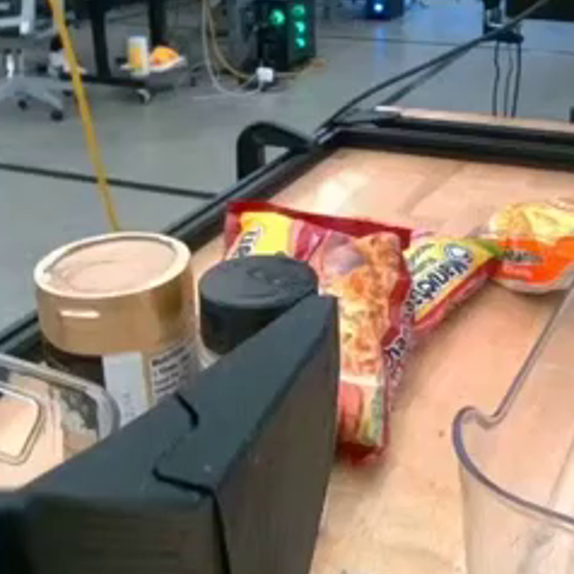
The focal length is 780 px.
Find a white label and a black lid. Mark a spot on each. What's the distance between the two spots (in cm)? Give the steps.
White label: at (141, 377), depth ≈ 28.9 cm
Black lid: at (254, 285), depth ≈ 27.6 cm
Offset across the image ≈ 5.7 cm
Depth offset = 28.9 - 27.6 = 1.3 cm
Total distance = √(offset across the image² + depth offset²) = √(5.7² + 1.3²) = 5.8 cm
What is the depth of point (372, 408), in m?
0.36
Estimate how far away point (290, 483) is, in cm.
7.8
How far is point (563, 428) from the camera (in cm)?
38.6
